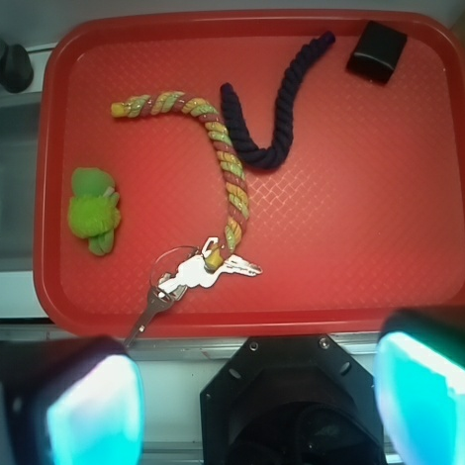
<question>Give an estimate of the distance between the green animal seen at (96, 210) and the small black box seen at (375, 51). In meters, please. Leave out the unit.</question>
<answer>0.299</answer>
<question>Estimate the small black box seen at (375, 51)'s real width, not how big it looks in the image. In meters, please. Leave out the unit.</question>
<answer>0.043</answer>
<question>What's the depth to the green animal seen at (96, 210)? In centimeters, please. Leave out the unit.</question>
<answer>28.7</answer>
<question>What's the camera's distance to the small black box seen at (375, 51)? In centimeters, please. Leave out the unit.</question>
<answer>30.1</answer>
